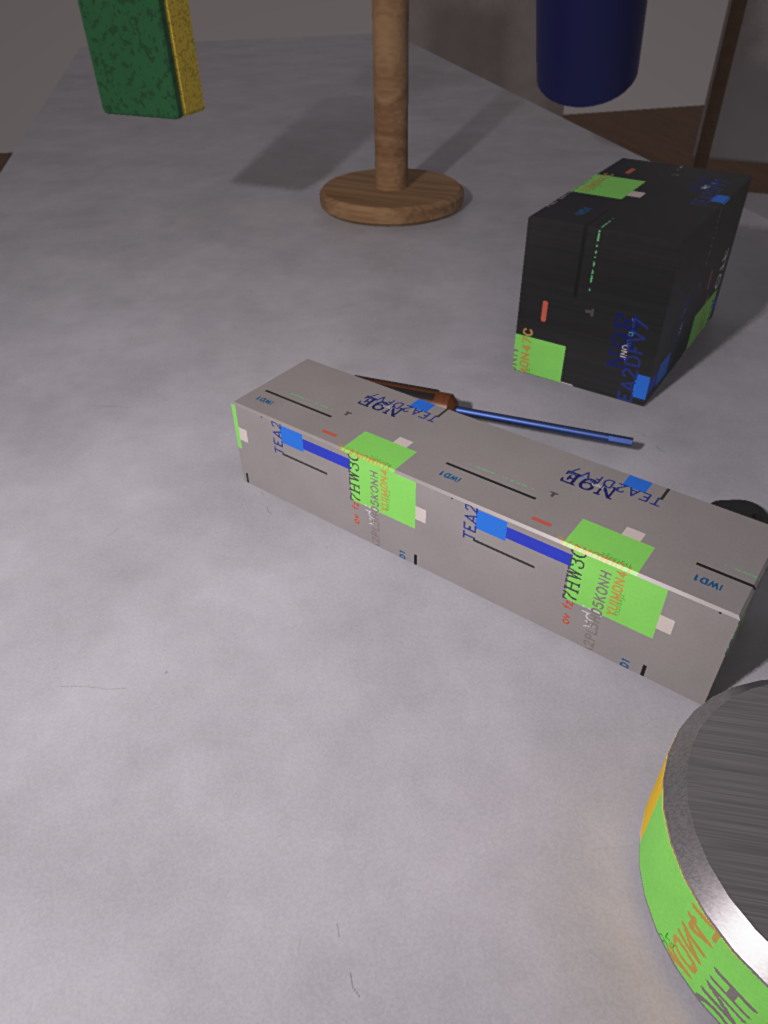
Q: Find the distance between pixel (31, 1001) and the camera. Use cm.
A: 16.1 centimeters
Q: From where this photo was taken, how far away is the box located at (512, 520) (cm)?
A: 22.6 centimeters
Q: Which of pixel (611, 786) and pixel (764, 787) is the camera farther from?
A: pixel (611, 786)
